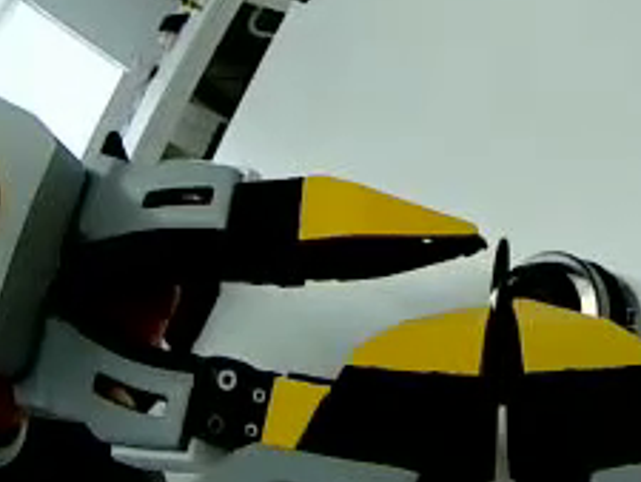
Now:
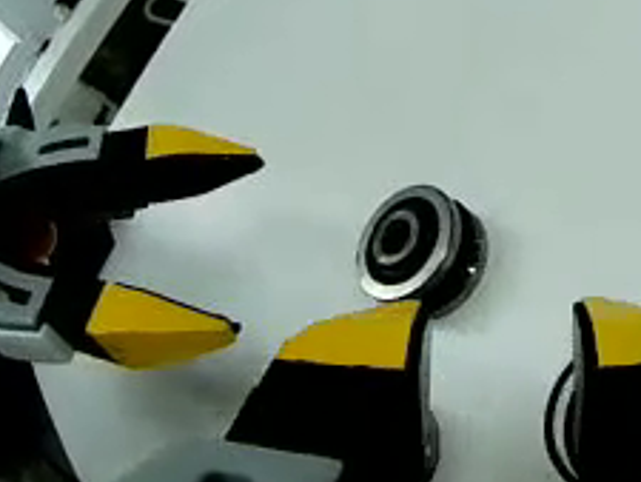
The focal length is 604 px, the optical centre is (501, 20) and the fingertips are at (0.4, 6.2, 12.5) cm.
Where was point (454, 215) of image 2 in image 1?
[594, 276]
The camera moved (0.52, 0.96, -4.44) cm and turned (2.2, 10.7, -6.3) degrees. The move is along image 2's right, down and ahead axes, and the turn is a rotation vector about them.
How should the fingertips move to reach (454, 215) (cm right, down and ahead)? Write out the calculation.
In image 1: (594, 276)
Lens distortion: too large to triangulate
Depth by eye: about 17.8 cm
Right of the camera: about -1.4 cm
Down from the camera: about 6.0 cm
Offset = (right, down, depth) - fingertips = (-1.4, 6.0, 17.8) - (0.4, 6.2, 12.5) = (-1.8, -0.2, 5.3) cm
Between the fingers? no
